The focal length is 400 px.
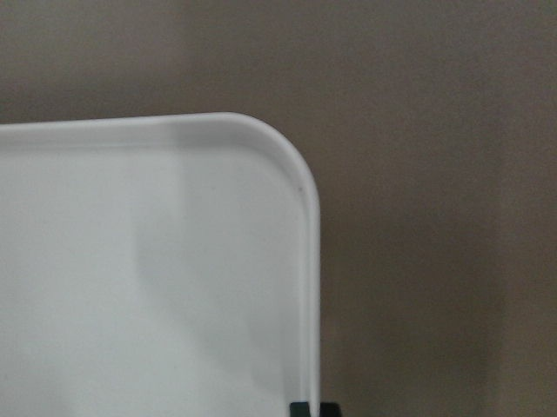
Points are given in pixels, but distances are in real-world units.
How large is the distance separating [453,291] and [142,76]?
18.4 cm

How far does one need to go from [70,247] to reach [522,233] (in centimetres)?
20.6

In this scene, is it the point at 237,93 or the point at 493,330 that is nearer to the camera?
the point at 493,330

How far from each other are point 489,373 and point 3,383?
236 millimetres

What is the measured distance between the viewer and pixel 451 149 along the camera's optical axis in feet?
0.544

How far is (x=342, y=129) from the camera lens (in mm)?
178

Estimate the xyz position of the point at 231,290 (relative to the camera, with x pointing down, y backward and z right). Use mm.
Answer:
(39, -188, -23)

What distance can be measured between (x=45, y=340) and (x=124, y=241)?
0.220 feet

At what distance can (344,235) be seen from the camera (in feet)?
0.603

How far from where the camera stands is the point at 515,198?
0.161 m

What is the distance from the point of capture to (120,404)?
19.6cm

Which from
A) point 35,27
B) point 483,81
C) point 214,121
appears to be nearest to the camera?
point 483,81

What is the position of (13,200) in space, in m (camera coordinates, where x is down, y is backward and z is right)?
(-0.004, -0.207, -0.137)

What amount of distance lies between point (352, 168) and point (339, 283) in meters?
0.053

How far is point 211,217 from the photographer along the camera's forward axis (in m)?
0.189

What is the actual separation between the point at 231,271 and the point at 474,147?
11.8 centimetres

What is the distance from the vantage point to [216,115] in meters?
0.187

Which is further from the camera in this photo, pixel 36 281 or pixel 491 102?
pixel 36 281

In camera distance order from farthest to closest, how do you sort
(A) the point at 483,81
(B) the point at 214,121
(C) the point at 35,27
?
(C) the point at 35,27, (B) the point at 214,121, (A) the point at 483,81

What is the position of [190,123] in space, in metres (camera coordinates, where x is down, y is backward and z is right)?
(-0.039, -0.190, -0.042)

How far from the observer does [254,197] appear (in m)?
0.186

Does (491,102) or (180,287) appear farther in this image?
(180,287)

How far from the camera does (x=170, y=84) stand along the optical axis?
20.5 centimetres
